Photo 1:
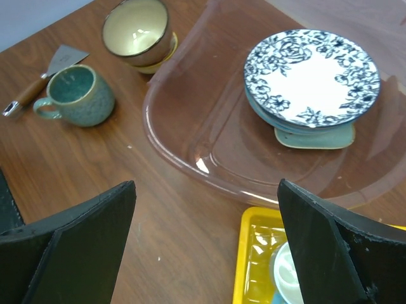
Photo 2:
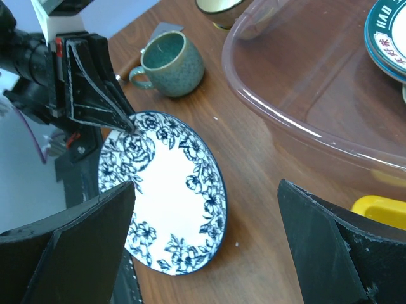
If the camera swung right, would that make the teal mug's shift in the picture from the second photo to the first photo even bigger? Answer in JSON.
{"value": "yes"}
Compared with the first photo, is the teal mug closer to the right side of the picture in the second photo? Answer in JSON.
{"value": "yes"}
